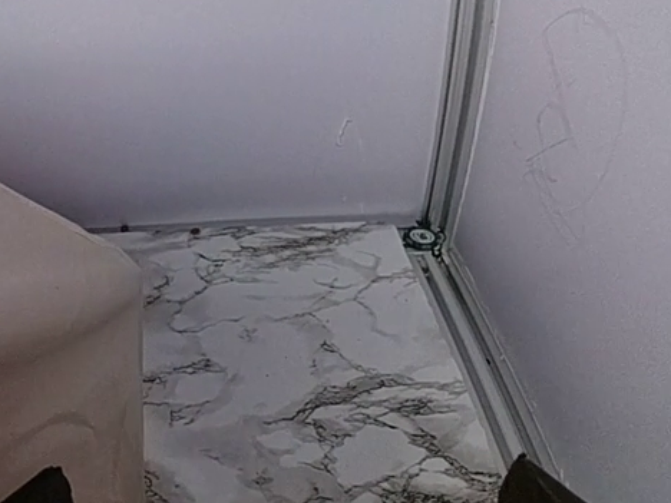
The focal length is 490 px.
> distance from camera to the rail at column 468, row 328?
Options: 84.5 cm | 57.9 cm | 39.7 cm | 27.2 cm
39.7 cm
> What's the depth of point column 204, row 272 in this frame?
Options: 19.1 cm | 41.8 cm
41.8 cm
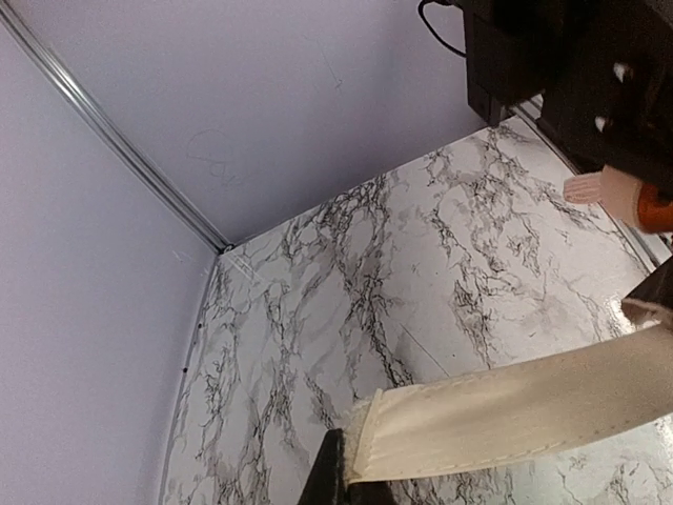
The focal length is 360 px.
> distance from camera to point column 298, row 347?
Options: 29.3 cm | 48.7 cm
48.7 cm
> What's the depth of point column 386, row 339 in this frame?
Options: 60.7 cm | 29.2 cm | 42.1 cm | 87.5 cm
42.1 cm
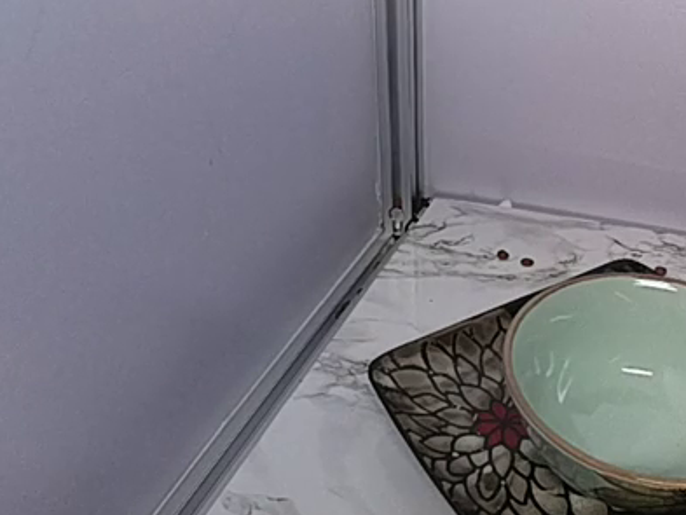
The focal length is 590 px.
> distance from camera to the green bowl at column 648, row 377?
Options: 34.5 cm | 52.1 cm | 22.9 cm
22.9 cm
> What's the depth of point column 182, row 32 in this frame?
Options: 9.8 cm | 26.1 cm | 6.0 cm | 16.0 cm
26.1 cm
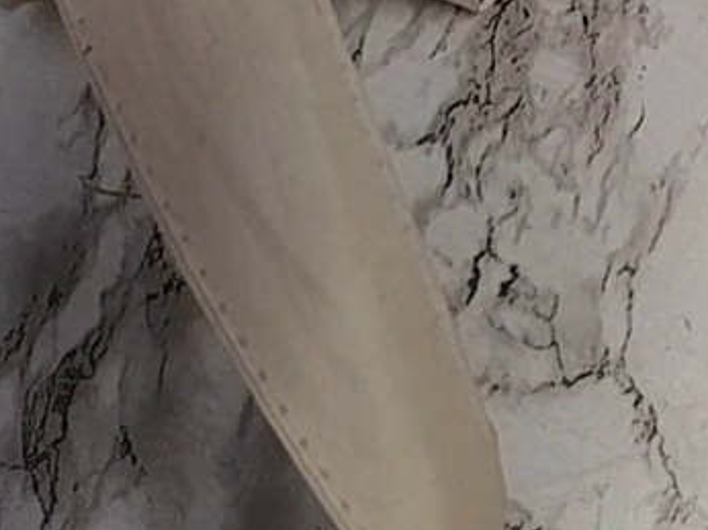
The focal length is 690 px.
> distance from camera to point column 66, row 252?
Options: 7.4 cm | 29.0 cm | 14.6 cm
14.6 cm
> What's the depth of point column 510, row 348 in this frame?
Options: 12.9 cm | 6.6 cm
12.9 cm
